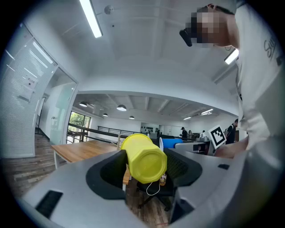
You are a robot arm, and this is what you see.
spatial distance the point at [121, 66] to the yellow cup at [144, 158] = 2.82 m
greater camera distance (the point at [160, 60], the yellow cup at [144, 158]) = the point at [160, 60]
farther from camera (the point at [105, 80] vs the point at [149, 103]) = the point at [149, 103]
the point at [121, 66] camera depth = 2.09 m
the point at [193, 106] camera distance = 4.45 m
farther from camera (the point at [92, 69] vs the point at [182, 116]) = the point at [182, 116]
